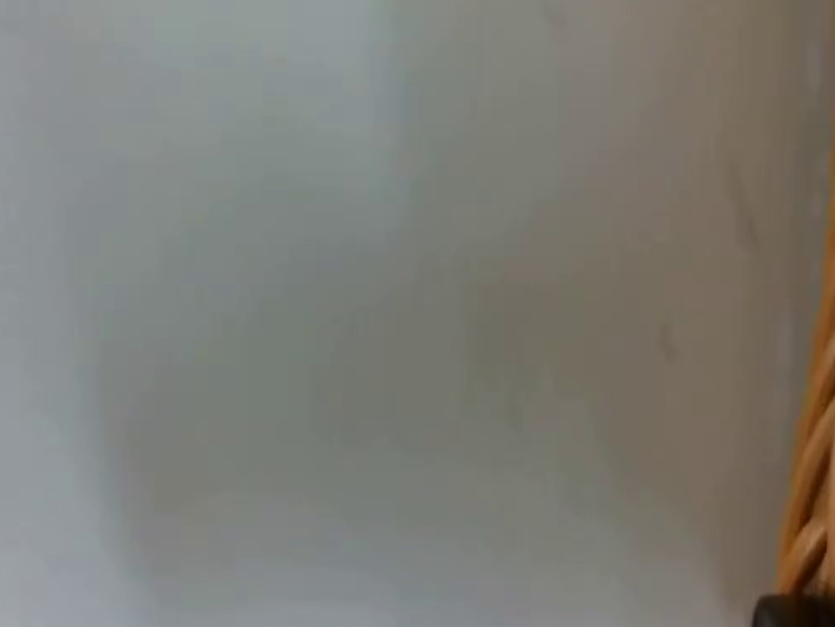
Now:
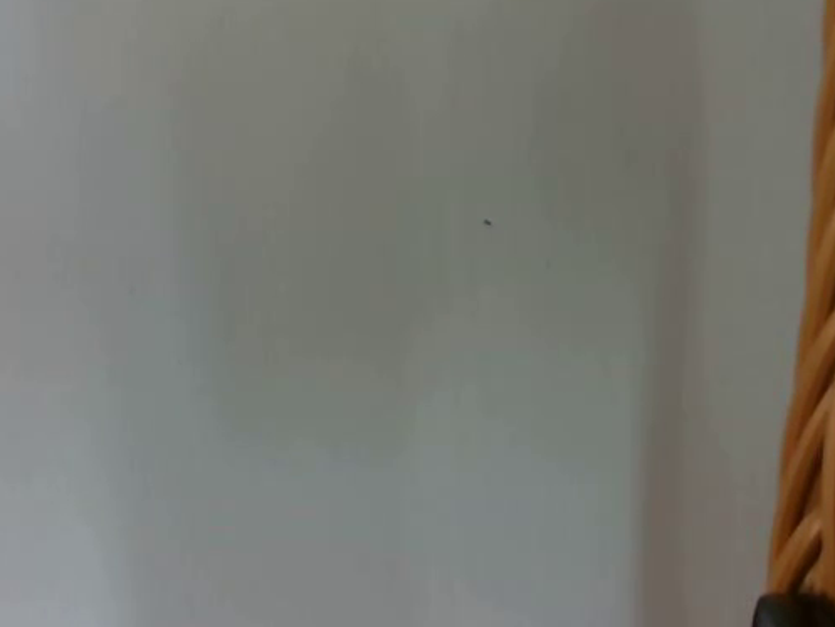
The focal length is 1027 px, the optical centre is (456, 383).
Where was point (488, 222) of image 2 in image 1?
out of view
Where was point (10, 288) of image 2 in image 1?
out of view
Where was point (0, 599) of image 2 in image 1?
out of view
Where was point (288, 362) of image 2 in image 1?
out of view
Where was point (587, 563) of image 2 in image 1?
out of view
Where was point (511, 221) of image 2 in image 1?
out of view
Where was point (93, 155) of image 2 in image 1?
out of view
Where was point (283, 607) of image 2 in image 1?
out of view
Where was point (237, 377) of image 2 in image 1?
out of view
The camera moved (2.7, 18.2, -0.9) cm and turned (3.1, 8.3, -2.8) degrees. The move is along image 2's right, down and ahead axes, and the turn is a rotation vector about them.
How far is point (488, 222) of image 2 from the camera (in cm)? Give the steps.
Match in image 1: out of view, so can't triangulate
Depth by eye ≈ 19.1 cm
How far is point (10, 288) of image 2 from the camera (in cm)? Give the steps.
Match in image 1: out of view, so can't triangulate
Depth by eye ≈ 16.0 cm
